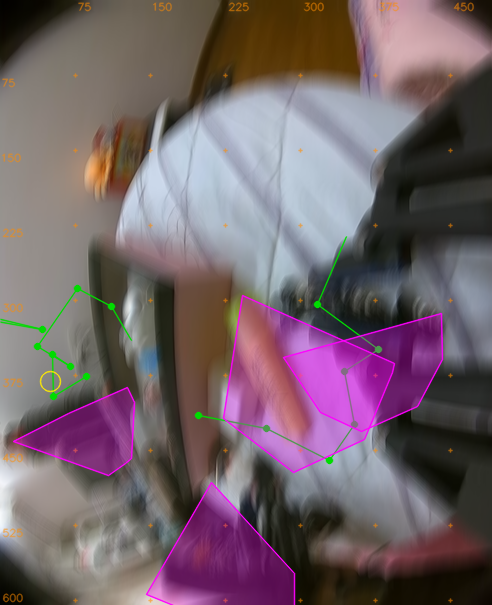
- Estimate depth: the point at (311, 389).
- 13.8 cm.
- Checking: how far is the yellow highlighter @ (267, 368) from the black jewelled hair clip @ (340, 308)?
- 6.2 cm.
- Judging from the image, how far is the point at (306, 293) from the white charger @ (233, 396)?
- 9.5 cm.
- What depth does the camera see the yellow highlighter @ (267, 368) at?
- 14.2 cm.
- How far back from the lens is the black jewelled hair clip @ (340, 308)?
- 10.6 cm.
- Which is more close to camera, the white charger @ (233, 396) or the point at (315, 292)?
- The point at (315, 292).
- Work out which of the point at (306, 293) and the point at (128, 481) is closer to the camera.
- The point at (306, 293).
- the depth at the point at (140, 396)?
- 37.1 cm.
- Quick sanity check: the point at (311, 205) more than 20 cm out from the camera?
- No.
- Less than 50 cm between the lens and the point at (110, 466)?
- No.
